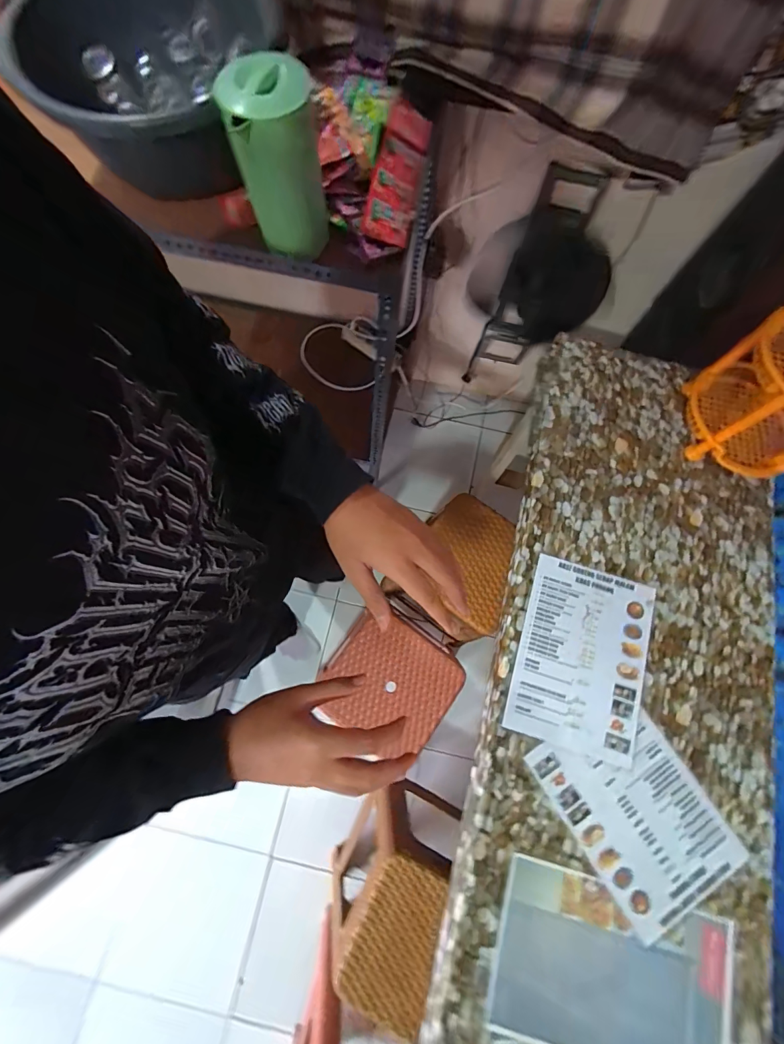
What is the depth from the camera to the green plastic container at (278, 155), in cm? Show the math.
Opposite edges: (249, 53), (319, 255)
True size parallel to the image plane ≈ 28.4 cm
Size in the image = √((319 - 249)² + (255 - 53)²) = 214 px
Focal length ≈ 400 px
Depth = focal length × true size / size in the image = 400 × 28.4 / 214 = 53.1 cm
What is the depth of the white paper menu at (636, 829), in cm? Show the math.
Opposite edges: (536, 747), (662, 938)
True size parallel to the image plane ≈ 35.6 cm
Size in the image = √((662 - 536)² + (938 - 747)²) = 229 px
Depth = focal length × true size / size in the image = 400 × 35.6 / 229 = 62.2 cm
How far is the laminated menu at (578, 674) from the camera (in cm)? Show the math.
Opposite edges: (602, 571), (563, 748)
True size parallel to the image plane ≈ 30.5 cm
Size in the image = √((602 - 563)² + (748 - 571)²) = 181 px
Depth = focal length × true size / size in the image = 400 × 30.5 / 181 = 67.4 cm
